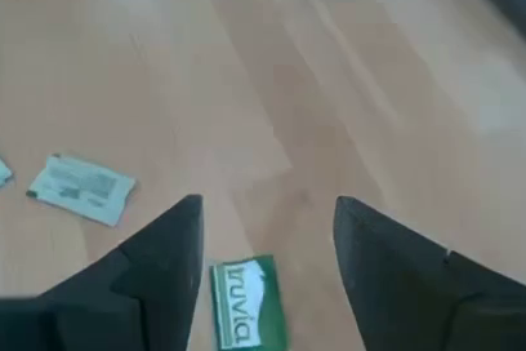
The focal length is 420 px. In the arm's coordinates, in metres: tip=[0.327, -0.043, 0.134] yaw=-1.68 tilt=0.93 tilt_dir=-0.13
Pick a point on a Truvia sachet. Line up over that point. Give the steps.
Truvia sachet: pixel (243, 302)
Where the gripper would land: (243, 324)
Error right in the picture ~ 0.001 m
Error up in the picture ~ 0.011 m
Picture right, in the arm's axes = (cos(yaw), sin(yaw)) = (cos(-1.68), sin(-1.68)) = (-0.109, -0.994)
Picture up, in the arm's axes = (-sin(yaw), cos(yaw)) = (0.994, -0.109)
Move = error right * picture right + error up * picture up = 0.001 * (-0.109, -0.994) + 0.011 * (0.994, -0.109) = (0.011, -0.002) m
Target = tip + move = (0.327, -0.043) + (0.011, -0.002) = (0.338, -0.045) m
Distance to move = sqrt(0.011**2 + (-0.002)**2) = 0.011 m
Lined up before moving (within 0.02 m)? 0.011 < 0.02, so yes
